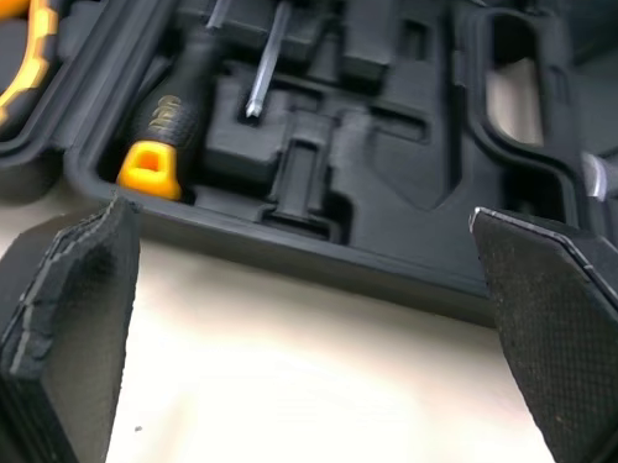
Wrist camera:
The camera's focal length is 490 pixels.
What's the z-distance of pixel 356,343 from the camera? Its depth is about 165 millimetres.
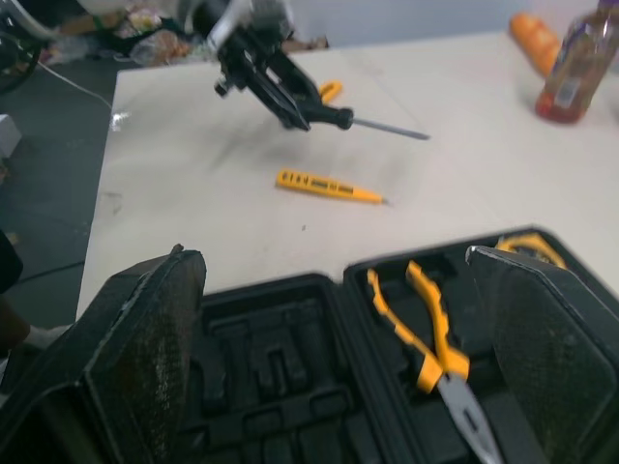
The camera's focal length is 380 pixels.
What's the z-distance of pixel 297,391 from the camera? Its depth is about 240 millimetres.
